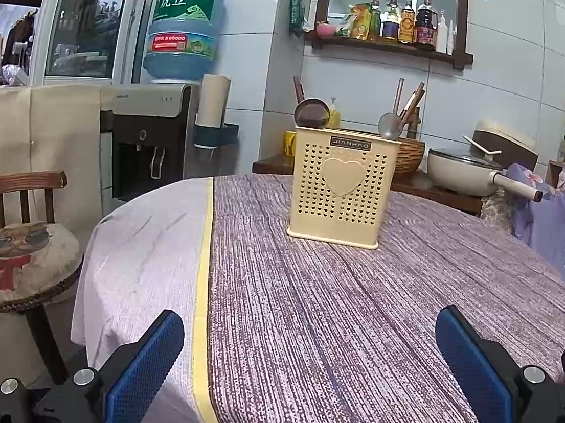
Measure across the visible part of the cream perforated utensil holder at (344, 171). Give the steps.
True size ≈ 12.8 cm
Edges: (293, 179), (387, 194)
Size in the image = √((387 - 293)² + (194 - 179)²) = 95 px
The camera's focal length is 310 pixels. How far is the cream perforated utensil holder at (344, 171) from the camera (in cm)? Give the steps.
Depth = focal length × true size / size in the image = 310 × 12.8 / 95 = 41.8 cm
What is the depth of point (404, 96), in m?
1.295
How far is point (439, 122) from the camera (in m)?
1.289
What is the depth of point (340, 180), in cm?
41.2
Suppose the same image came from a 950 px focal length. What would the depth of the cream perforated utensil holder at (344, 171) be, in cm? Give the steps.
Depth = focal length × true size / size in the image = 950 × 12.8 / 95 = 128.0 cm
